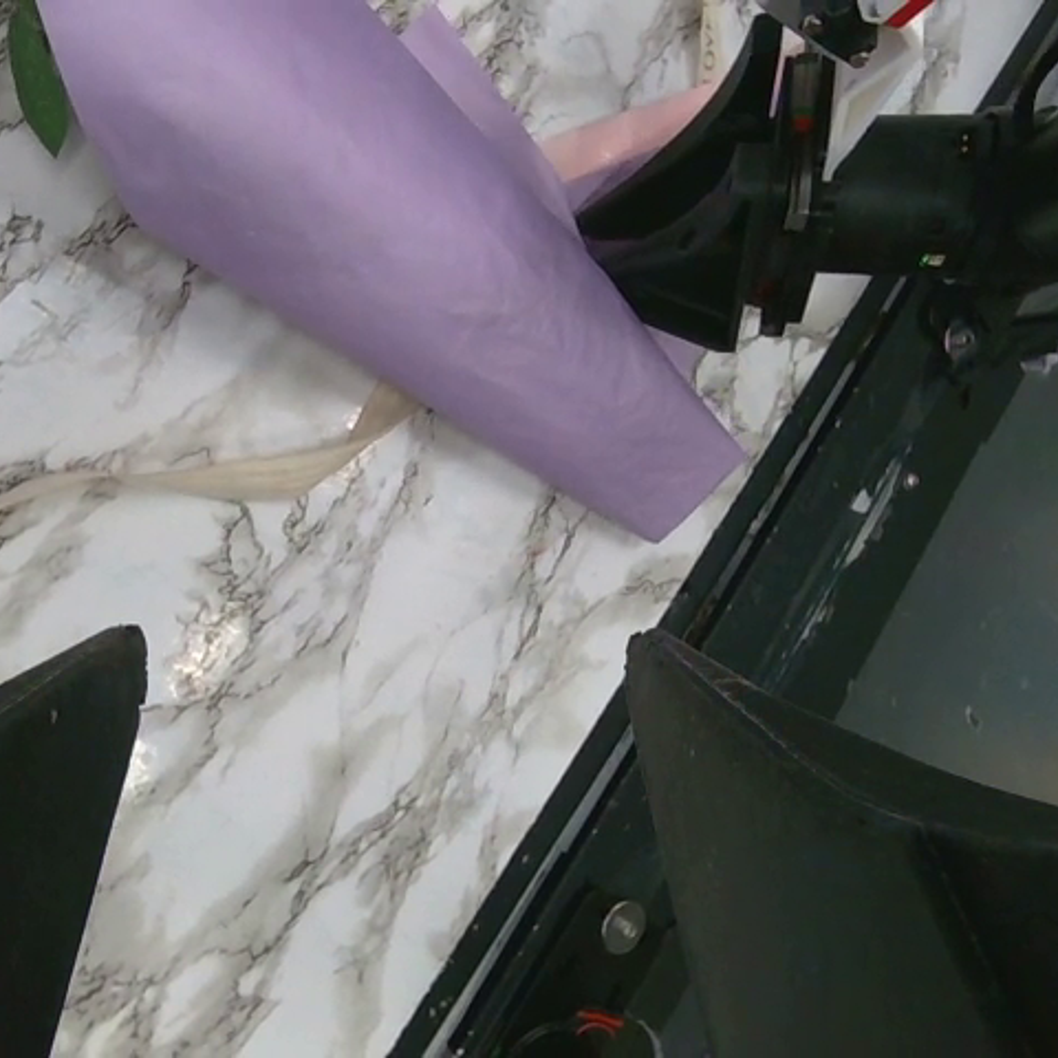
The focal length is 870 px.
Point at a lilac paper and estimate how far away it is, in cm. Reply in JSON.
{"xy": [272, 137], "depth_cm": 26.9}
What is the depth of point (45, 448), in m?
0.326
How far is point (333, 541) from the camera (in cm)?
38.4
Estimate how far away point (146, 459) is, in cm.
34.4
